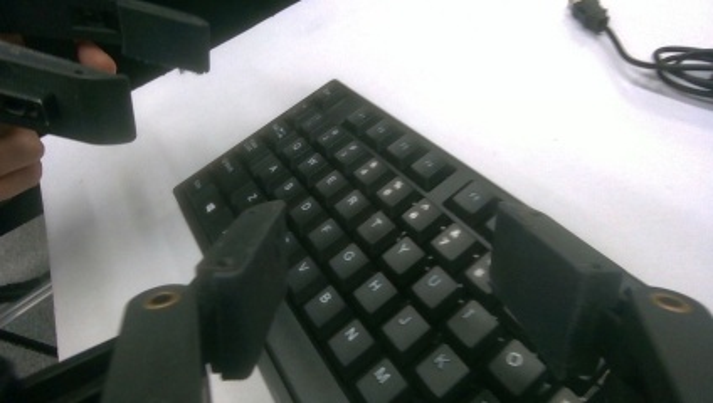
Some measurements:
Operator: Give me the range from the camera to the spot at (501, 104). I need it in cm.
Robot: 22.3 cm
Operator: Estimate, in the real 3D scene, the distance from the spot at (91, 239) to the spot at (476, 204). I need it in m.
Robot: 0.237 m
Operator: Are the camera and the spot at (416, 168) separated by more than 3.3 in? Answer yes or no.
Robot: yes
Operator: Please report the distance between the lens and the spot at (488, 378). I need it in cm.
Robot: 12.0 cm
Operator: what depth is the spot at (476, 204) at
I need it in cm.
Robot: 15.7 cm
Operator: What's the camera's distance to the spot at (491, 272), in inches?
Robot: 4.1 in
